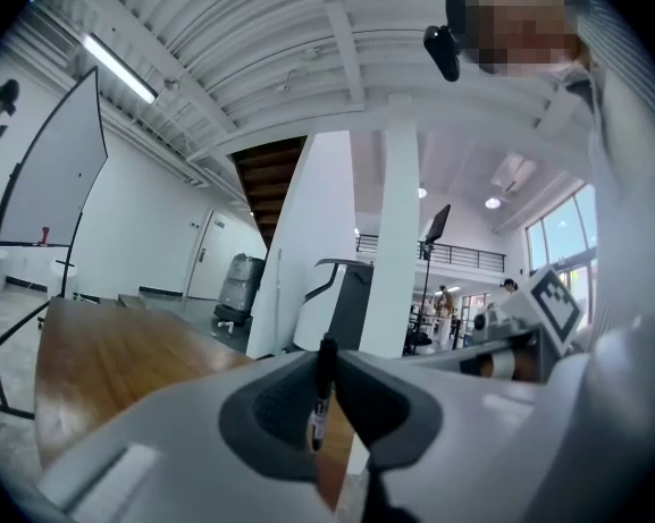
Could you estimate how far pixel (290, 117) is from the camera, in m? 1.418 m
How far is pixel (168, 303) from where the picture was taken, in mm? 1969 mm
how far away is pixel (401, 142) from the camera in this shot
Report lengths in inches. 41.1 in
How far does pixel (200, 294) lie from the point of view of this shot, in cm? 301.1 cm
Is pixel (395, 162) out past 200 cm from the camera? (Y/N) N
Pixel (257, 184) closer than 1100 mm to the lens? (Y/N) N
